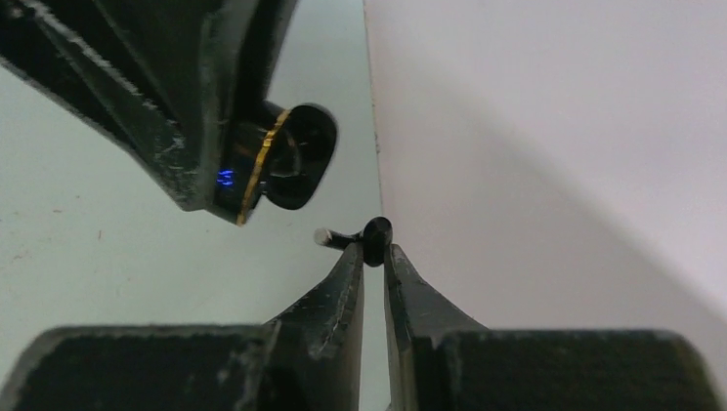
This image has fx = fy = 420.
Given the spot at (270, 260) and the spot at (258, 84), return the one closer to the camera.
The spot at (258, 84) is nearer.

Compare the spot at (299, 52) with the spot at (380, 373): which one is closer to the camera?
That would be the spot at (299, 52).

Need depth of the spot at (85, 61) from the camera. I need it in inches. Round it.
Depth: 4 inches.

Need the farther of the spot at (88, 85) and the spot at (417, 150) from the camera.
That would be the spot at (417, 150).

